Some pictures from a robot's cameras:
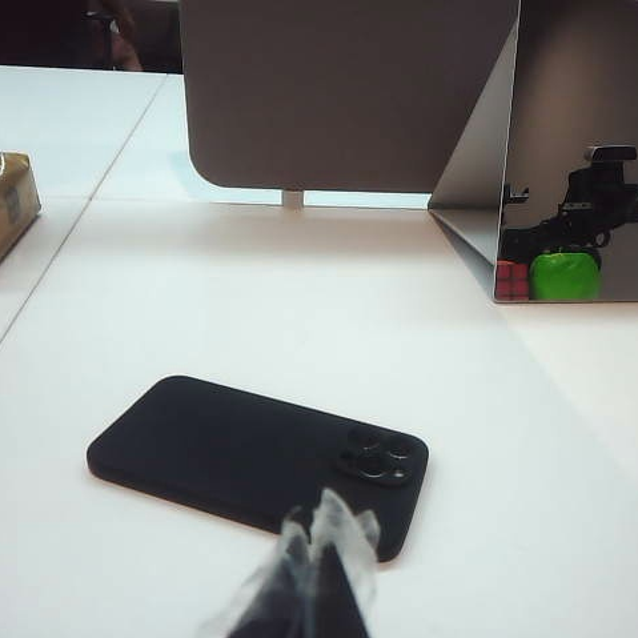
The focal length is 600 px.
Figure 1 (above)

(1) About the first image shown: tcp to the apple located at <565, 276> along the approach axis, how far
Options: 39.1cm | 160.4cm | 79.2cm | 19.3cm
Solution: 39.1cm
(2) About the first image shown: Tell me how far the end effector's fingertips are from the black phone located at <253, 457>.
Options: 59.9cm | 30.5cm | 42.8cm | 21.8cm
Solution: 21.8cm
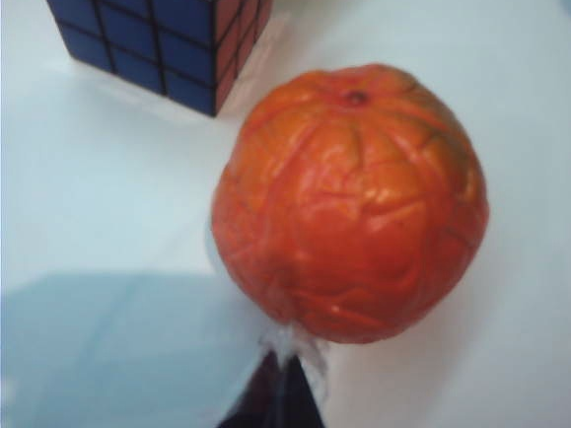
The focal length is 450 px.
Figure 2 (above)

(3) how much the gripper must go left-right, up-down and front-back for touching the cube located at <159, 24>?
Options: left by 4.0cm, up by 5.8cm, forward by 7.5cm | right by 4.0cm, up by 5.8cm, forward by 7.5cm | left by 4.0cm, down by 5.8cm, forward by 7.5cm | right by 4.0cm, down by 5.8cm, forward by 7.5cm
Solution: left by 4.0cm, up by 5.8cm, forward by 7.5cm
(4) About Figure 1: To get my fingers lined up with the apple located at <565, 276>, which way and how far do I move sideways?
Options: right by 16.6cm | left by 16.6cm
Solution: right by 16.6cm
